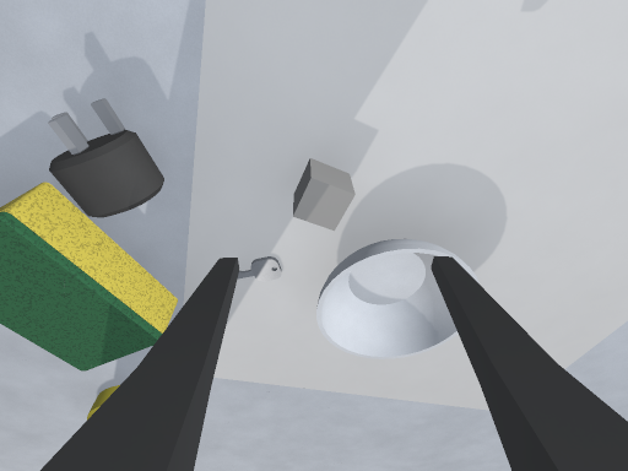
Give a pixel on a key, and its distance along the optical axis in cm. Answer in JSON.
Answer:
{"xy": [263, 269], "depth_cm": 22.6}

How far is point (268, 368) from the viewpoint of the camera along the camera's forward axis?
305 millimetres

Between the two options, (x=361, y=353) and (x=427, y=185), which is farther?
(x=361, y=353)

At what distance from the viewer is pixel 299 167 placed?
18.5cm

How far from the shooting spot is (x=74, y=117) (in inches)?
6.54

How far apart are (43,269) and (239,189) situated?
0.114 m

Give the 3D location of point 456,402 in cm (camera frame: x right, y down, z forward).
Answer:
(15.8, 18.5, 35.6)

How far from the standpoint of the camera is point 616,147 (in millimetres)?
184

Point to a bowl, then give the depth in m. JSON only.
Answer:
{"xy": [386, 301], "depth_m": 0.248}

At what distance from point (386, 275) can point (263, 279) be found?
0.293ft

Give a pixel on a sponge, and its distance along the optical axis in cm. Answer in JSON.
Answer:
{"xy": [74, 283], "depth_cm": 18.2}

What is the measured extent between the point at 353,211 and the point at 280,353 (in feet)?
0.526

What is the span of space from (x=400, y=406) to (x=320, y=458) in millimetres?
162

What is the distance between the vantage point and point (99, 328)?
8.07 inches

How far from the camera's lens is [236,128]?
0.171 meters

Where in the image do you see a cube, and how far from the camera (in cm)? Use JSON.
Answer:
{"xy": [323, 195], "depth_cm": 16.8}

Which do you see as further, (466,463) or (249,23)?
(466,463)

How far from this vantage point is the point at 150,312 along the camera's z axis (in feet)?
0.707

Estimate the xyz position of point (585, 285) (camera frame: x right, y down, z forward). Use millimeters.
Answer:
(212, 39, 251)

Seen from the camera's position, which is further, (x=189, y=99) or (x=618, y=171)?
(x=618, y=171)

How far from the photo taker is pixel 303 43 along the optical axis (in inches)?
5.87

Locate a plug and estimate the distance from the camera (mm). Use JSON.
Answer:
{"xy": [104, 166], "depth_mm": 147}
